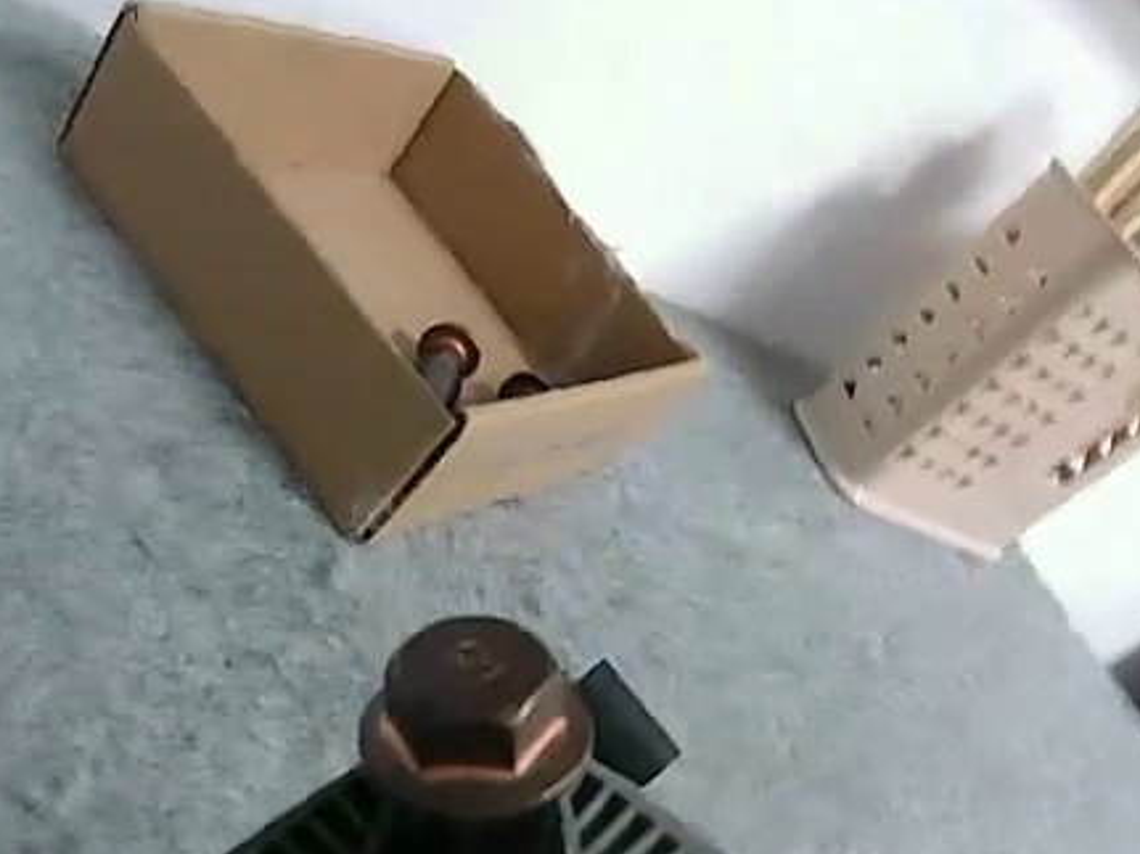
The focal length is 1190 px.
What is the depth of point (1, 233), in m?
0.316
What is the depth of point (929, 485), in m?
0.555
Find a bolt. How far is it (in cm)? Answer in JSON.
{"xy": [445, 358], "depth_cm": 38.1}
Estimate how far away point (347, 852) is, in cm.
11.1
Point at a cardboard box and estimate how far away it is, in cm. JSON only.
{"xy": [326, 199], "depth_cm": 43.1}
